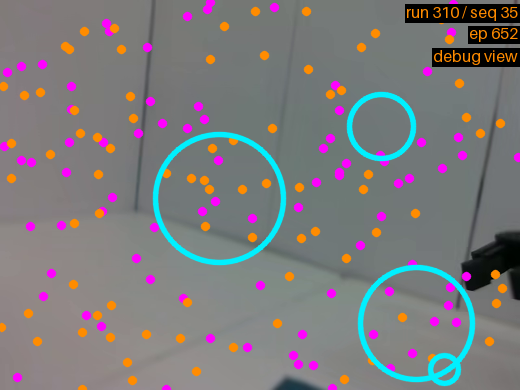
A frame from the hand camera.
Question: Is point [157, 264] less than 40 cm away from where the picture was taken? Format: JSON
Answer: {"value": false}

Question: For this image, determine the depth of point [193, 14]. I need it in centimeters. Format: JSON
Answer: {"value_cm": 111.1}

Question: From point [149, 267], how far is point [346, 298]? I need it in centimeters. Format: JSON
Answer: {"value_cm": 32.6}

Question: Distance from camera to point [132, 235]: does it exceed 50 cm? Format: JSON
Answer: {"value": true}

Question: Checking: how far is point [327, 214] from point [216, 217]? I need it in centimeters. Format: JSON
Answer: {"value_cm": 27.8}

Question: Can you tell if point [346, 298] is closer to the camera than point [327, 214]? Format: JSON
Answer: {"value": true}

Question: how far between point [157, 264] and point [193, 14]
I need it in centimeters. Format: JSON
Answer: {"value_cm": 58.6}

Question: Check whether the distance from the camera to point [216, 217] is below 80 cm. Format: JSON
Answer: {"value": false}

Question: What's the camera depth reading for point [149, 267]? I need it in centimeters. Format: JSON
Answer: {"value_cm": 82.3}

